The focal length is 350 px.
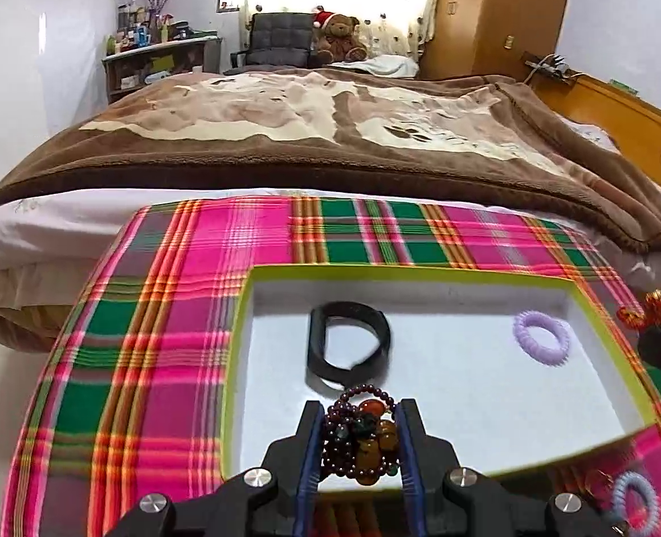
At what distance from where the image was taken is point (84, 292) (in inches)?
9.84

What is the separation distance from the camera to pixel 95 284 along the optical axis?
254 mm

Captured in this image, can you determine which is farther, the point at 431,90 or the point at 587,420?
the point at 431,90

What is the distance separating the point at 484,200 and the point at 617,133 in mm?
1284

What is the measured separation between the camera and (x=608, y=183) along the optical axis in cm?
71.3

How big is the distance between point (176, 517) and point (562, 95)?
83.30 inches

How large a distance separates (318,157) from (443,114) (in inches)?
32.73

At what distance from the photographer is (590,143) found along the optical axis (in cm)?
84.2

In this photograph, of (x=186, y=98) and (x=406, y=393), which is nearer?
(x=406, y=393)

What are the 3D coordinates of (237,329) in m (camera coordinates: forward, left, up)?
(0.197, 0.054, -0.034)

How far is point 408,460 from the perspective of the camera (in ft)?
0.257

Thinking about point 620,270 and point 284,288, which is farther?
point 620,270

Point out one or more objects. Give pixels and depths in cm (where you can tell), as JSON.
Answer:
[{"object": "shallow lime-rimmed tray", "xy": [611, 377], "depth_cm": 20.1}, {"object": "pale blue coiled tie", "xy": [635, 504]}, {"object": "plaid-covered worktop", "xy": [147, 360], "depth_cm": 20.6}, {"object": "black wristband", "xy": [346, 340], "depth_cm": 23.1}, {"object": "lilac coiled hair tie", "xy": [548, 337]}]

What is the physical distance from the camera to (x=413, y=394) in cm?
20.1

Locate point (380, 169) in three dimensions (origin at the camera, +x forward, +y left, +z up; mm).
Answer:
(511, -72, 150)

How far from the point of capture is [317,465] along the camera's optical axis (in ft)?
0.275

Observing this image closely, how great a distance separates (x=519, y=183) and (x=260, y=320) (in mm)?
499

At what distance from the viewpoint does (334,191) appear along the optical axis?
1.649 feet
